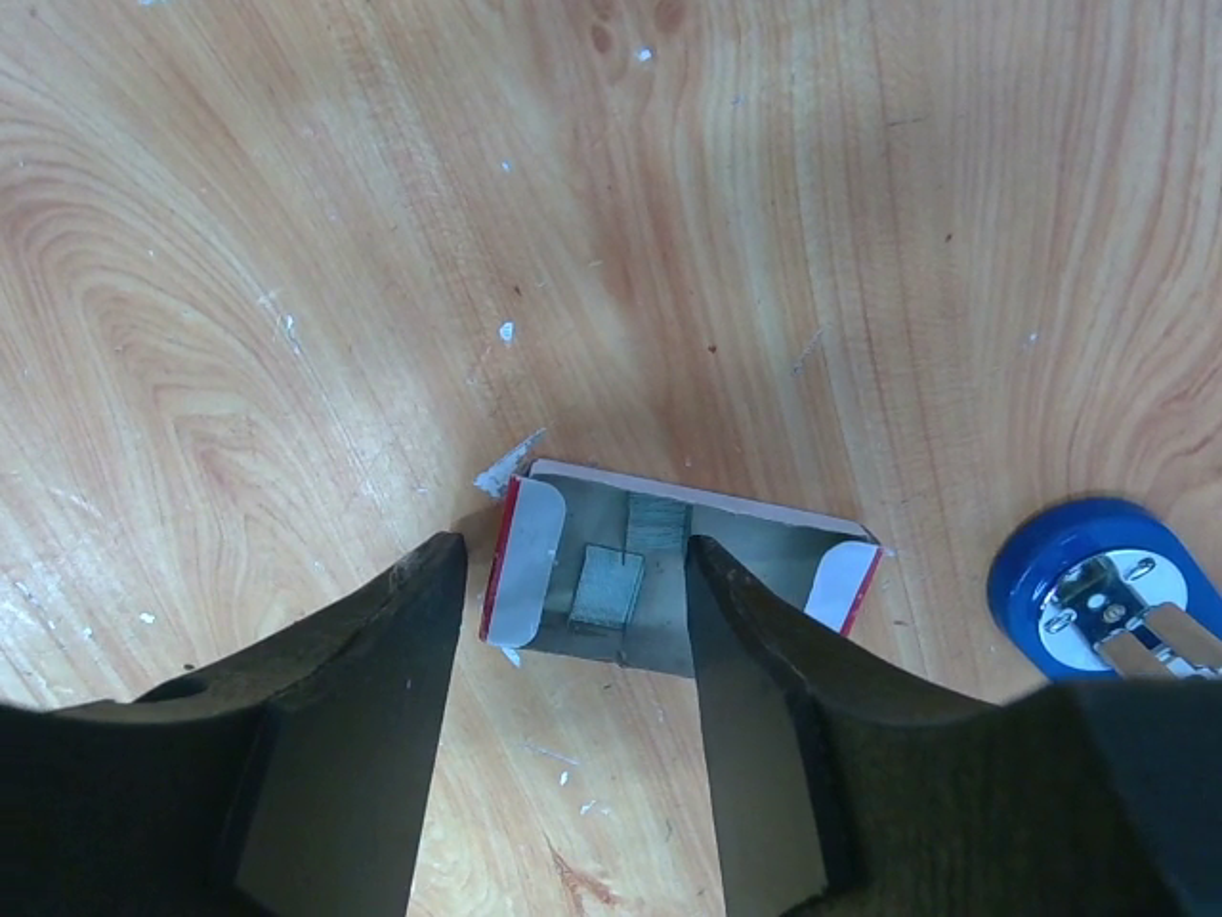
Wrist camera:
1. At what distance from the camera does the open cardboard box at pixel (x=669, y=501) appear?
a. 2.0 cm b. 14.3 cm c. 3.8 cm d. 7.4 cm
b
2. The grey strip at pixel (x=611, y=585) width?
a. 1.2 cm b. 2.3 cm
a
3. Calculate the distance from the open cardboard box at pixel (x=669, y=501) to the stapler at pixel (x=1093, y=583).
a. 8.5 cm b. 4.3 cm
a
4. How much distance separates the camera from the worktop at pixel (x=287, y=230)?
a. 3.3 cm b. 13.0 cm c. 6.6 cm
b
